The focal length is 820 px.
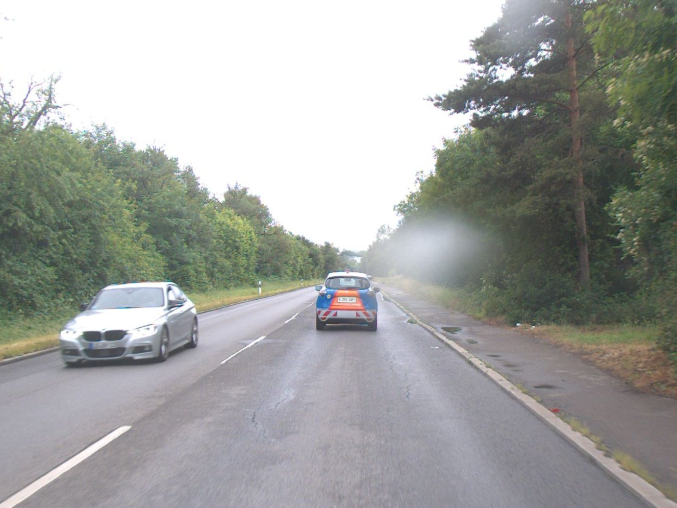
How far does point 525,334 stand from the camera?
1912 centimetres

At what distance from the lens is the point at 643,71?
982cm

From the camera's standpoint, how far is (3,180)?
24.9 metres

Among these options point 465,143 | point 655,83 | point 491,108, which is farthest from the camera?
point 465,143

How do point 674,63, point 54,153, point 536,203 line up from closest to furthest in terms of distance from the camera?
point 674,63 < point 536,203 < point 54,153

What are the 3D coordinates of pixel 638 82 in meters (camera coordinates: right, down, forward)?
(3.66, -1.99, 9.91)

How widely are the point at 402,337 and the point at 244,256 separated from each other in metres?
56.2

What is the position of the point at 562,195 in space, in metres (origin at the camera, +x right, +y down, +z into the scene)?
(5.48, -1.36, 19.91)

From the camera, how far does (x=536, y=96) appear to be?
871 inches

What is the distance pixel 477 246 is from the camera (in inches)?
1253

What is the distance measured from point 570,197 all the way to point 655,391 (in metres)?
10.4

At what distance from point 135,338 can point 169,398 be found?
5319mm

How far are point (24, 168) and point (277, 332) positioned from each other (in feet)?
32.4

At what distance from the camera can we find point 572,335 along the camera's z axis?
56.8 feet

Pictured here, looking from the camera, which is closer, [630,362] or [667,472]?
[667,472]

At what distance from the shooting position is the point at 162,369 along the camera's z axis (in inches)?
543

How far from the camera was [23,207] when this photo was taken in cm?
2492

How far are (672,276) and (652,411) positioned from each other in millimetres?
2777

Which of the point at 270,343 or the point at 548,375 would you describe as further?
the point at 270,343

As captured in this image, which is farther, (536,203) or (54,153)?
(54,153)

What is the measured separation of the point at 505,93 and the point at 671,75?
1168 cm

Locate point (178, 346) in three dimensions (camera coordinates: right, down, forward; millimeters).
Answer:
(-3074, 1709, 16047)

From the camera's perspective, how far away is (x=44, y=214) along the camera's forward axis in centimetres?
2612
